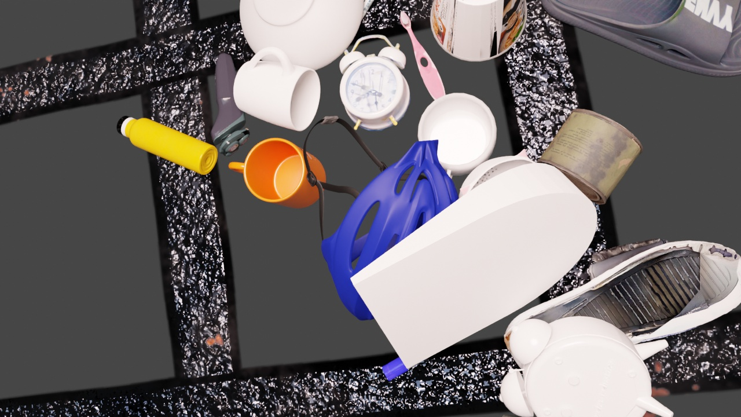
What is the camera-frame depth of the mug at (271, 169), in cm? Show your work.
Edges: (228, 167), (323, 167)
Actual size across the line of sight ≈ 12.2 cm
Apparent size = 323 − 228 = 95 px
Focal length ≈ 530 px
Depth = focal length × actual size ÷ apparent size = 530 × 12.2 ÷ 95 = 68.1 cm
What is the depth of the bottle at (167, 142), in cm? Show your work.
Edges: (118, 122), (216, 163)
Actual size across the line of sight ≈ 14.8 cm
Apparent size = √((216 − 118)² + (163 − 122)²) = 106 px
Depth = focal length × actual size ÷ apparent size = 530 × 14.8 ÷ 106 = 74.0 cm
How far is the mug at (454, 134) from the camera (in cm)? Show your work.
Edges: (433, 100), (485, 160)
Actual size across the line of sight ≈ 9.7 cm
Apparent size = √((485 − 433)² + (160 − 100)²) = 79 px
Depth = focal length × actual size ÷ apparent size = 530 × 9.7 ÷ 79 = 65.1 cm
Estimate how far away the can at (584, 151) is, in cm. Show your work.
Edges: (559, 130), (624, 175)
Actual size across the line of sight ≈ 9.1 cm
Apparent size = √((624 − 559)² + (175 − 130)²) = 79 px
Depth = focal length × actual size ÷ apparent size = 530 × 9.1 ÷ 79 = 61.1 cm
